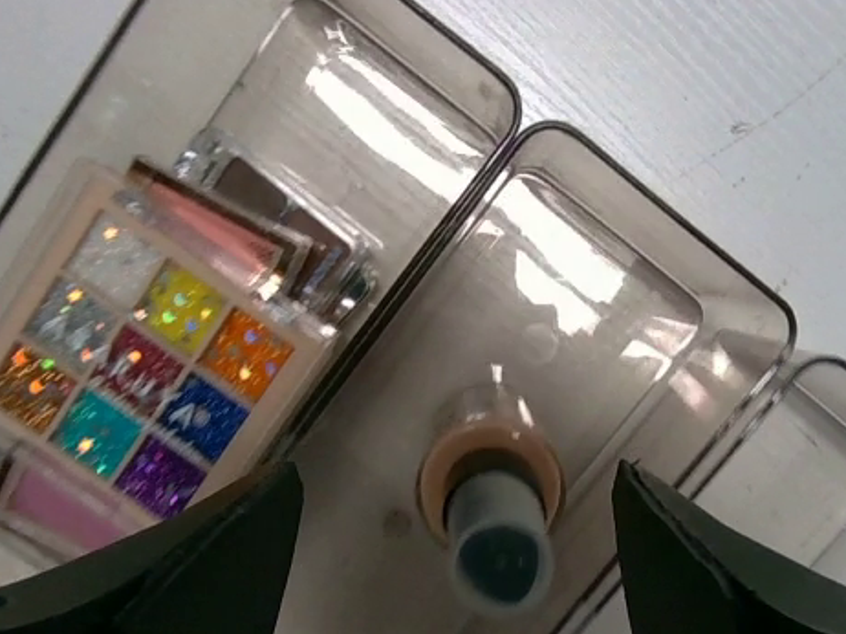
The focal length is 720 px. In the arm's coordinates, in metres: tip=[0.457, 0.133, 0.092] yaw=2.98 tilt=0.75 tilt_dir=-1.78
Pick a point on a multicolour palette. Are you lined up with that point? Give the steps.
Multicolour palette: pixel (141, 369)
Where the gripper would land if it went straight down: (455, 479)
Offset right in the picture ≈ -0.075 m
Offset up in the picture ≈ 0.020 m
Picture right, in the arm's axes = (cos(yaw), sin(yaw)) = (cos(2.98), sin(2.98)) = (-0.987, 0.161)
Picture up, in the arm's axes = (-sin(yaw), cos(yaw)) = (-0.161, -0.987)
Move = offset right × picture right + offset up × picture up = -0.075 × (-0.987, 0.161) + 0.020 × (-0.161, -0.987) = (0.071, -0.032) m
Goal = tip + move = (0.457, 0.133) + (0.071, -0.032) = (0.528, 0.101) m
Distance to move = √(0.071² + (-0.032)²) = 0.078 m
Lined up (within 0.02 m)? 0.078 ≥ 0.02, so no
